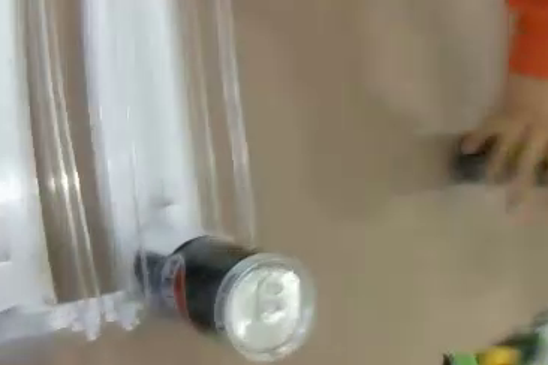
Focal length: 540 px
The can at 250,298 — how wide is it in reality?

4.9 centimetres

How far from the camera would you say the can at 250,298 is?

27.0 centimetres

